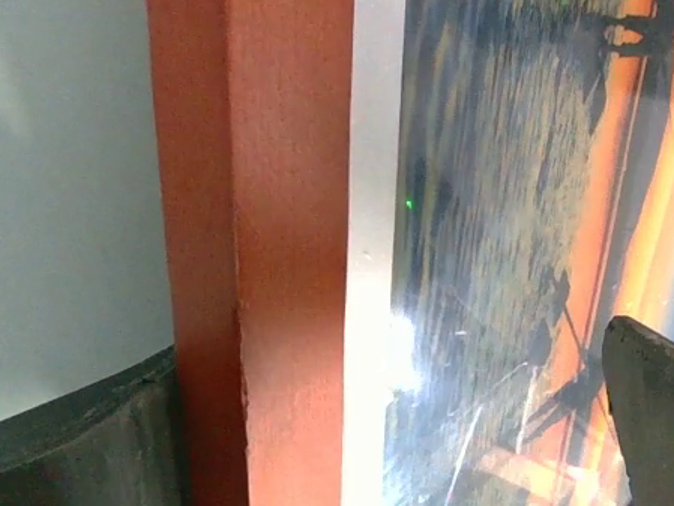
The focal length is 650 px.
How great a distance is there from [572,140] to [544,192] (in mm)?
19

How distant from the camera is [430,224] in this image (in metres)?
0.153

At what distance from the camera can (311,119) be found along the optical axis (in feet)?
0.327

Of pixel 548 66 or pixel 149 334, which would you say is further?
pixel 548 66

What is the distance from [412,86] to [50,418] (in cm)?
9.1

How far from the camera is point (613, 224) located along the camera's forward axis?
0.713 ft

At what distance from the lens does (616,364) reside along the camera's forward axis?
0.430ft

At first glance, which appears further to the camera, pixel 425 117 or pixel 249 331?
pixel 425 117

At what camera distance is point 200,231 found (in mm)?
100

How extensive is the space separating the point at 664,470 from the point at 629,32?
13.8 cm

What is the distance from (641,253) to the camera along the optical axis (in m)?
0.240

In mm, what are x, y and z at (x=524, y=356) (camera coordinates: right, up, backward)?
(61, -33, -202)

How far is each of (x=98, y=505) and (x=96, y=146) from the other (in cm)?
6.2

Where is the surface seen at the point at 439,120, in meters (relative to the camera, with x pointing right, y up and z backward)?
(0.023, 0.030, -0.144)

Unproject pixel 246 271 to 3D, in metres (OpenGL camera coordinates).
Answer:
(-0.013, -0.003, -0.099)

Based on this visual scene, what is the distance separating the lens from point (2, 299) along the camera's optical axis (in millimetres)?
122

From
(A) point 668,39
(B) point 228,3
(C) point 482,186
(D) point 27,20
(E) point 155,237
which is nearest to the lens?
(B) point 228,3

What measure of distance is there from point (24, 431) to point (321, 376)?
4.7 centimetres

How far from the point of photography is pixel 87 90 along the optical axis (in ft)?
0.386

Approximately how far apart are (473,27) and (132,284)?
92 mm

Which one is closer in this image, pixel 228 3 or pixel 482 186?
pixel 228 3

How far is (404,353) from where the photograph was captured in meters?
0.161

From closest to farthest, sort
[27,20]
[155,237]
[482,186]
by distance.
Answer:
[27,20]
[155,237]
[482,186]
